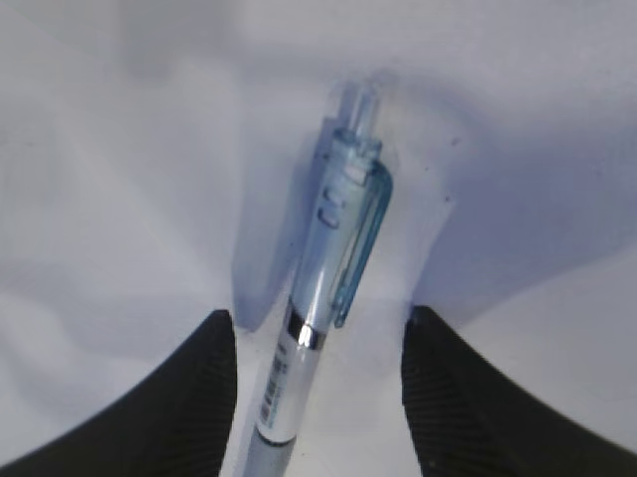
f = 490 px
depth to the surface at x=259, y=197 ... 0.113 m
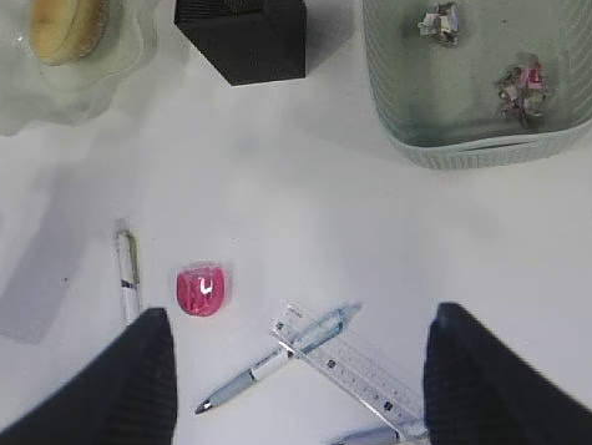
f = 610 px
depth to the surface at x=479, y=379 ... 0.090 m
